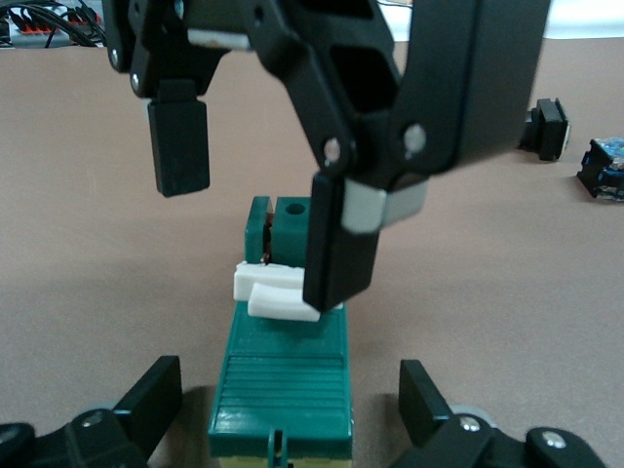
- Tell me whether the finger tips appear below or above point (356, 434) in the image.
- Above.
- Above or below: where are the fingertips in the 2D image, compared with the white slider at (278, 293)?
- Below.
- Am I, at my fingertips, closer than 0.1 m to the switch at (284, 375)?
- yes
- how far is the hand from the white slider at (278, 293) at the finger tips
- Approximately 6.0 cm.
